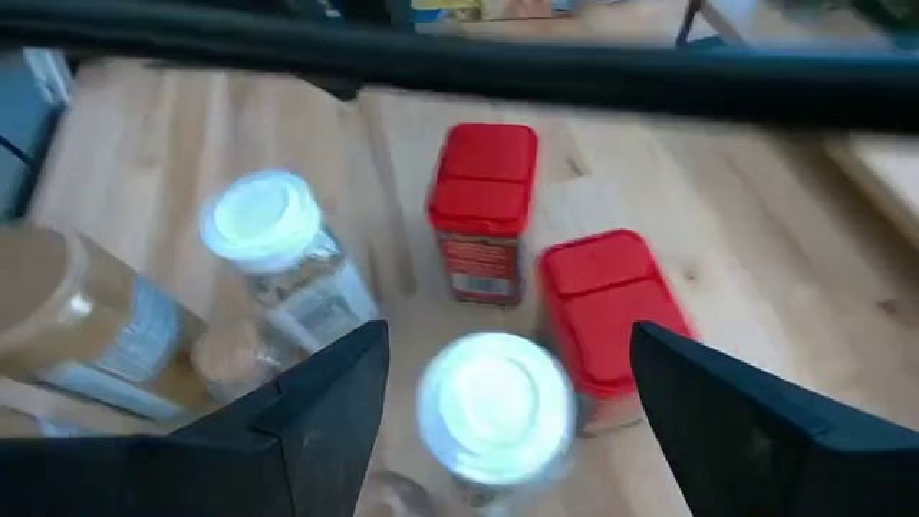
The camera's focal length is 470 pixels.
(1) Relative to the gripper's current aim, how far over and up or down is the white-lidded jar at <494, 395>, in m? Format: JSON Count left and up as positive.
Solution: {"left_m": 0.003, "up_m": -0.029}
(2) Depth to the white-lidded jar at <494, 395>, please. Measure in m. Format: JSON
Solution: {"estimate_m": 0.137}
